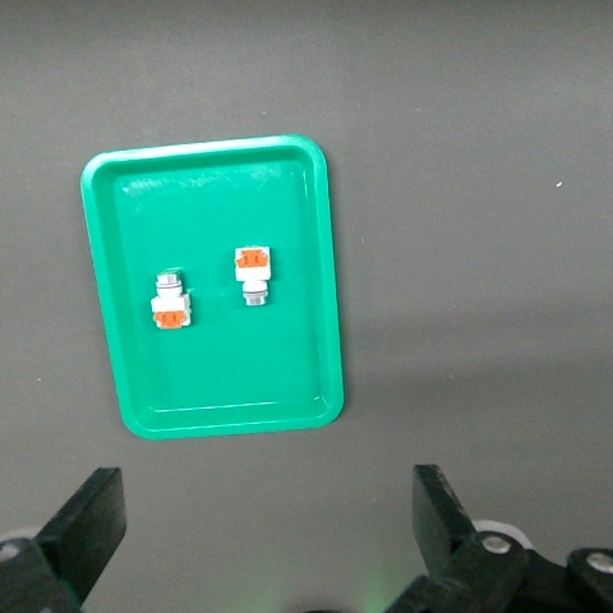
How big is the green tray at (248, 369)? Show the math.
Physical size ~ 33.0 cm
Edges: (201, 144), (227, 432)
Size in the image = sqrt((227 - 201)**2 + (432 - 144)**2) = 289 px
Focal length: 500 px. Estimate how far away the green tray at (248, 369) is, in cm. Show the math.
Distance = focal length * physical size / size in the image = 500 * 33.0 / 289 = 57.1 cm
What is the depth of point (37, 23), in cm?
51.8
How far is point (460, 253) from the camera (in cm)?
56.9
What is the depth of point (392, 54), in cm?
52.3
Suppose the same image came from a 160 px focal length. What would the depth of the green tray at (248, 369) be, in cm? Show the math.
Distance = focal length * physical size / size in the image = 160 * 33.0 / 289 = 18.3 cm
